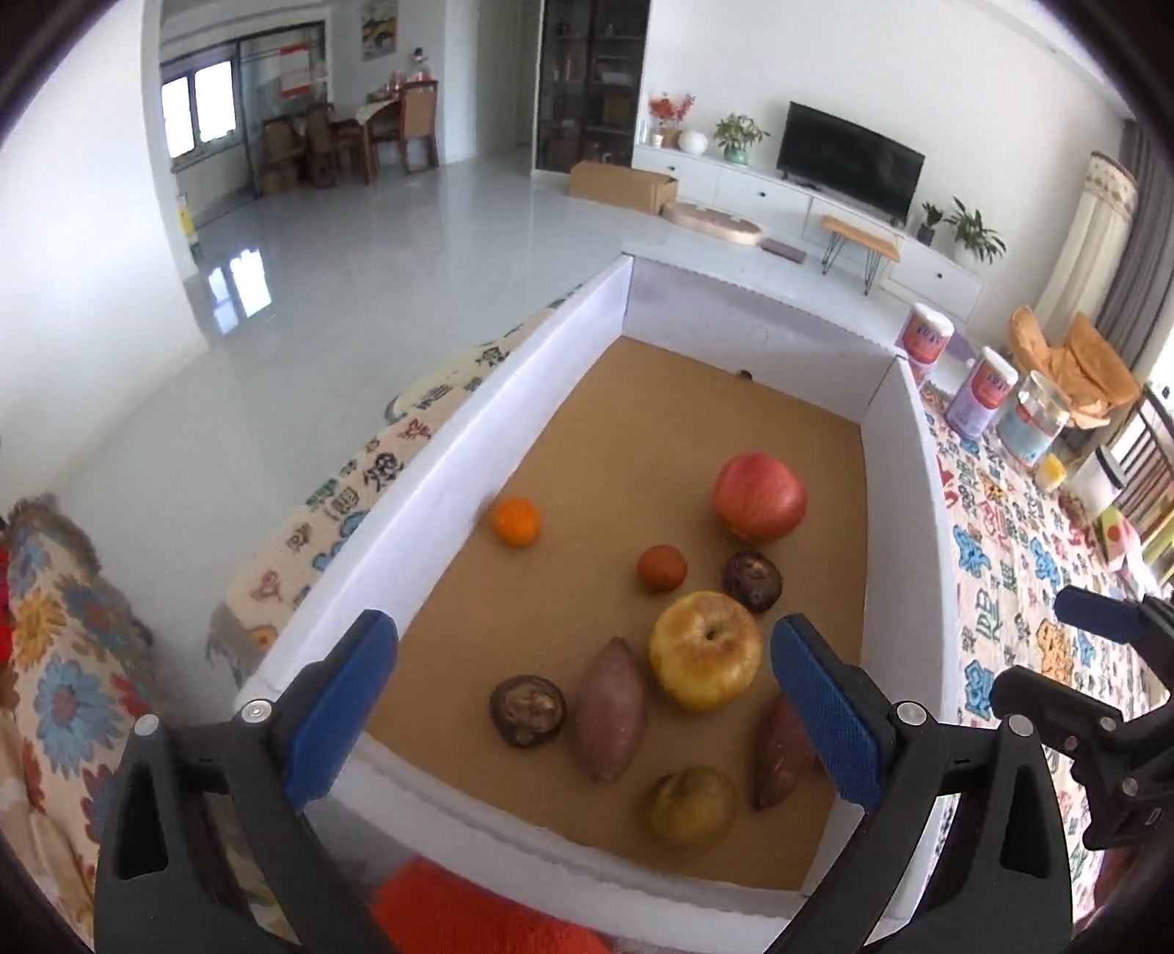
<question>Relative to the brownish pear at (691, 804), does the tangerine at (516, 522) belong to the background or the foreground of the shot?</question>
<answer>the background</answer>
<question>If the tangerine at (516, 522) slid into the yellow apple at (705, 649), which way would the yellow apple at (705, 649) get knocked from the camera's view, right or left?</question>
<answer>right</answer>
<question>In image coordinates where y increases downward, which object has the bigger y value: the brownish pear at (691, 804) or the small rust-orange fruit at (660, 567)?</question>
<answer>the brownish pear</answer>
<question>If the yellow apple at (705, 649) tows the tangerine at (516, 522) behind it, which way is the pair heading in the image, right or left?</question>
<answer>right</answer>
